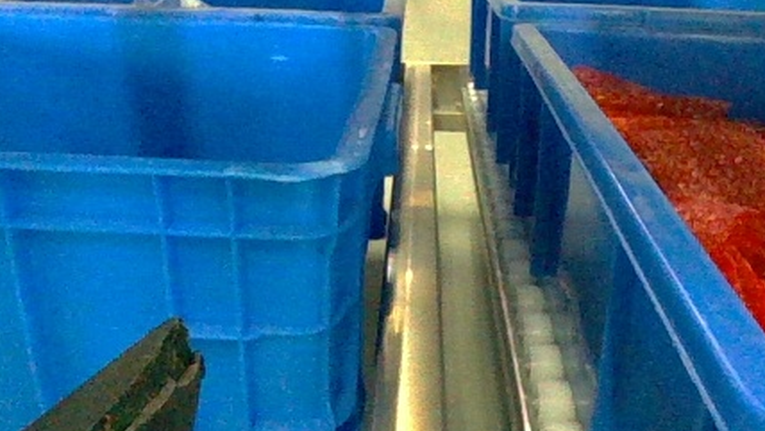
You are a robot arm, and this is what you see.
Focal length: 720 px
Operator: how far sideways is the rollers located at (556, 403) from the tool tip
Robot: 0.062 m right
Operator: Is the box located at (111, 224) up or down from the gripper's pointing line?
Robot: down
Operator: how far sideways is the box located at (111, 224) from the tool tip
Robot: 0.137 m left
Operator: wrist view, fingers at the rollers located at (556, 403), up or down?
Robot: down
